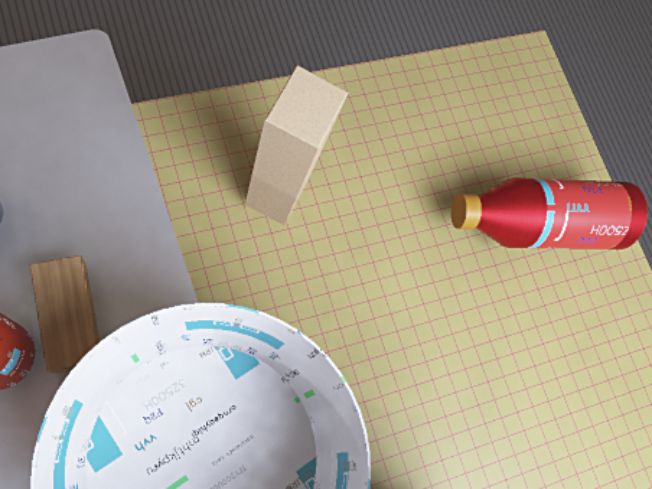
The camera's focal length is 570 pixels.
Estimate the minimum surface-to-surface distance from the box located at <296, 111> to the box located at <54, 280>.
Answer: about 14 cm
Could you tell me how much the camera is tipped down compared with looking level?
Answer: about 67 degrees
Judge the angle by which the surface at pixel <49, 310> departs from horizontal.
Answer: about 0 degrees
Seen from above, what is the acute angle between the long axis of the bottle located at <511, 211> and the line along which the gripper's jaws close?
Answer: about 0 degrees
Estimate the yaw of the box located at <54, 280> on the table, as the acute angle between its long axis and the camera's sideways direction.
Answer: about 75 degrees
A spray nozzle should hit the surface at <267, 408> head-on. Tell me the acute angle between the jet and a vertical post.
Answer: about 0 degrees
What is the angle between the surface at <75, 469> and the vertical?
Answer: about 8 degrees
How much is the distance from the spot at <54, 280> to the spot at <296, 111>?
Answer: about 22 cm
